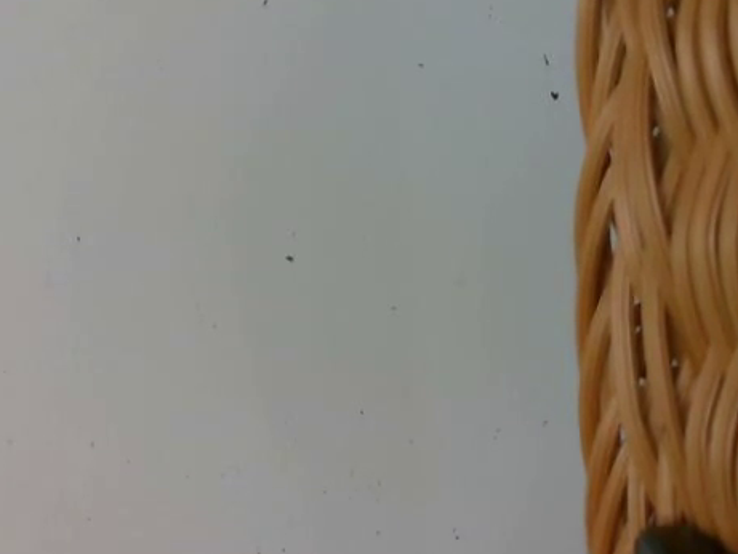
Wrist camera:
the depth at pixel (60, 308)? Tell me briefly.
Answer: Somewhere near 22.6 centimeters.
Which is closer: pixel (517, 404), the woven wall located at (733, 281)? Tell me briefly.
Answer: I'd say the woven wall located at (733, 281).
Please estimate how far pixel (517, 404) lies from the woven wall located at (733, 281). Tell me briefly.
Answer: They're about 17.9 centimeters apart.
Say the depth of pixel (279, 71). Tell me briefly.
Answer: 25.2 centimeters, roughly.
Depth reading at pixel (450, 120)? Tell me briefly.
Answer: 27.1 centimeters.
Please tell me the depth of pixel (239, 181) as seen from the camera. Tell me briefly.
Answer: The depth is 24.6 centimeters.
